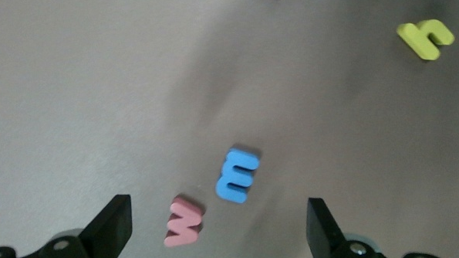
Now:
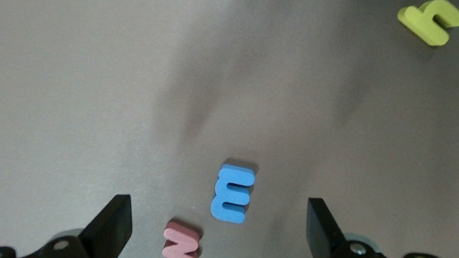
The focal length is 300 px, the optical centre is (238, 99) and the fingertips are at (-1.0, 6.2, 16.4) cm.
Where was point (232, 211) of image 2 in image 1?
[235, 192]
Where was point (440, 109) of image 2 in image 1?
[427, 115]
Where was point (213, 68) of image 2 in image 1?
[229, 61]
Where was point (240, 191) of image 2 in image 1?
[244, 174]
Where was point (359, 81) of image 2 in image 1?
[360, 85]
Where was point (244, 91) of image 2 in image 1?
[256, 84]
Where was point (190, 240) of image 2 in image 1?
[193, 215]
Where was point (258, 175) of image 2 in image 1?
[261, 160]
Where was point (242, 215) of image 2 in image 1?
[244, 195]
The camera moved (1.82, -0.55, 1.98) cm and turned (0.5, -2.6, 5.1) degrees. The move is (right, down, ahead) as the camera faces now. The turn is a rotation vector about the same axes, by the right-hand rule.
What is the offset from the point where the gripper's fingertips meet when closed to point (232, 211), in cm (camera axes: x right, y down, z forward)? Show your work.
Match in image 1: (235, 192)
Lens distortion: small
Without the rotation = (235, 192) rotated by (-0.5, 2.6, -5.1) degrees = (257, 194)
Disparity in x = 257 − 232 = 25 px
Pixels from centre = 257 − 238 = 19 px
Depth = (focal length × move right − pixels from centre × move ahead) ÷ disparity = (300 × 1.82 − 19 × 1.98) ÷ 25 = (546 − 37.62) ÷ 25 = 508.38 ÷ 25 = 20.3 cm
Right of the camera = (x − centre x) × depth ÷ focal length = (232 − 238) × 20.3 ÷ 300 = -0.4 cm
Down from the camera = (y − centre y) × depth ÷ focal length = (211 − 99) × 20.3 ÷ 300 = 7.6 cm
Offset = (right, down, depth) − fingertips = (-0.4, 7.6, 20.3) − (-1.0, 6.2, 16.4) = (0.6, 1.4, 3.9) cm
Would the fingertips close on that exact spot? no
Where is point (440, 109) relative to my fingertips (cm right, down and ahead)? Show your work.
Match in image 1: (427, 115)
Lens distortion: small
Without the rotation = (427, 115) rotated by (-0.5, 2.6, -5.1) degrees = (447, 100)
Disparity in y = 100 − 109 = -9 px, too small to triangulate
Depth by eye ≈ 19.8 cm
Right of the camera ≈ 13.5 cm
Down from the camera ≈ 0.7 cm
Offset = (right, down, depth) − fingertips = (13.5, 0.7, 19.8) − (-1.0, 6.2, 16.4) = (14.5, -5.5, 3.4) cm
Would the fingertips close on that exact spot? no
